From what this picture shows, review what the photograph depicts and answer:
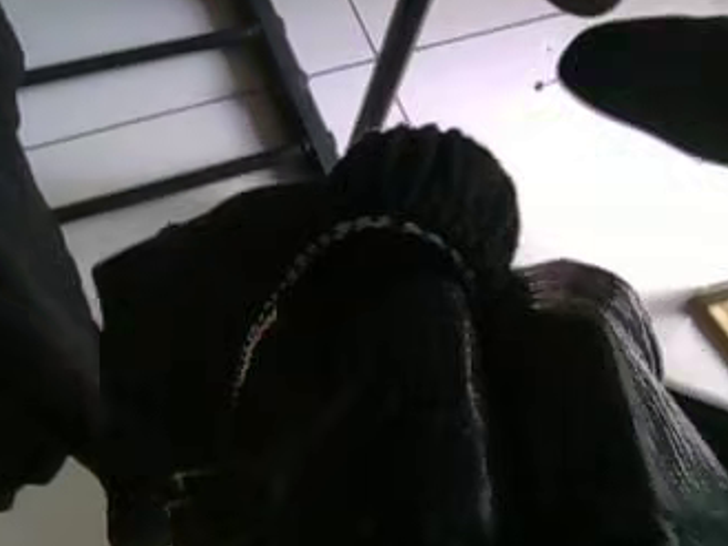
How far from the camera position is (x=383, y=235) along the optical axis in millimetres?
96

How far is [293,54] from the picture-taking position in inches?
33.74

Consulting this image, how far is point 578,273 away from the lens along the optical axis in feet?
0.30

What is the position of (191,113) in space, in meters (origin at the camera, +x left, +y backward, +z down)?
(0.171, -0.870, -0.156)

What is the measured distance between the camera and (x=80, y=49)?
86.6 cm

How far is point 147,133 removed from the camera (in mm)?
855

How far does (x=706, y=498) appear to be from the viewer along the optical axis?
0.210ft

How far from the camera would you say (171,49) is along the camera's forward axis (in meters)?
0.88

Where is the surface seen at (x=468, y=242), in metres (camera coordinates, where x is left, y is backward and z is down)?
(-0.011, -0.094, -0.003)

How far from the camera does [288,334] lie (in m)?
0.11

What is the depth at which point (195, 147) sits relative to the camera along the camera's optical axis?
0.86 meters
